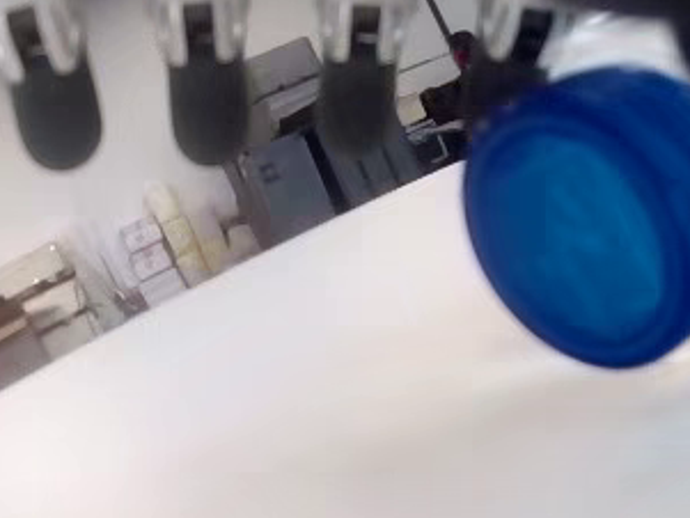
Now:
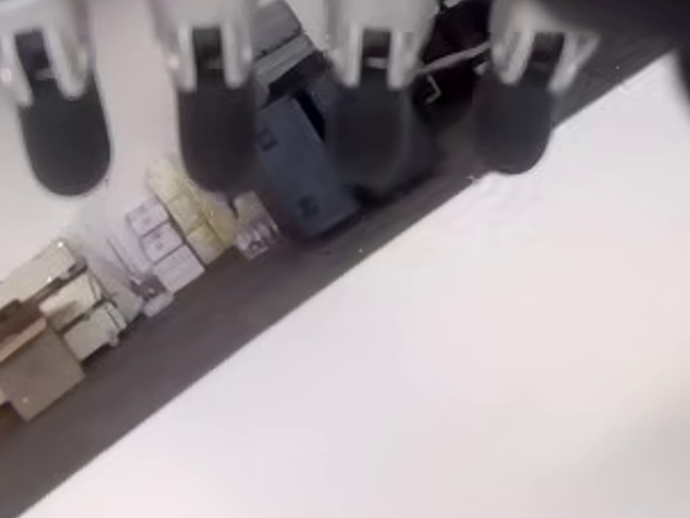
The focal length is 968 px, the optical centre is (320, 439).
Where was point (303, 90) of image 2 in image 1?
[311, 129]
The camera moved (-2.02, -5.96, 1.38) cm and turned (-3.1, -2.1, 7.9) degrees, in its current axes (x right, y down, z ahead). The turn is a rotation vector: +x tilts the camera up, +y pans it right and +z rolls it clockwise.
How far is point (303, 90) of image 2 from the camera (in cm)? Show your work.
Match in image 1: (311, 129)
Lens distortion: too large to triangulate
Estimated depth ≈ 461.1 cm
